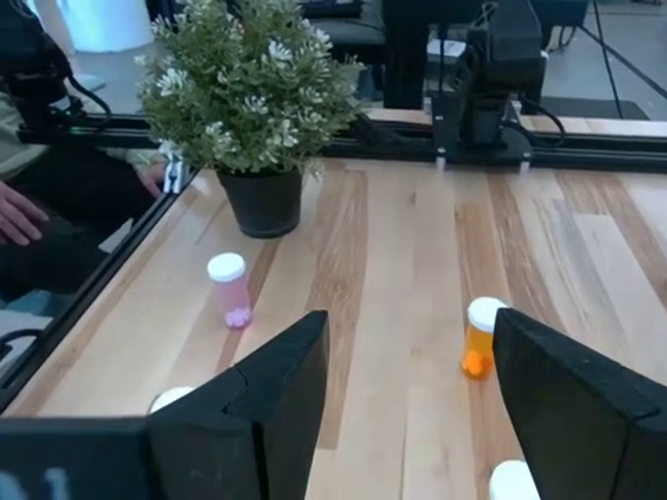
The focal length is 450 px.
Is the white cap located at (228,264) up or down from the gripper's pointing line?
down
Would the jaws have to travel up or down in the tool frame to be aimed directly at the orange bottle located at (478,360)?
down
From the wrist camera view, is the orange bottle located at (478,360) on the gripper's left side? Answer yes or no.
no
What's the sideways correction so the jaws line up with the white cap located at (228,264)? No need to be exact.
left by 12 cm
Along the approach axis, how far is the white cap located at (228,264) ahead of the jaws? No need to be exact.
approx. 22 cm
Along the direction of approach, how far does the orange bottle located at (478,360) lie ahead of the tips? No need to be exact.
approx. 18 cm
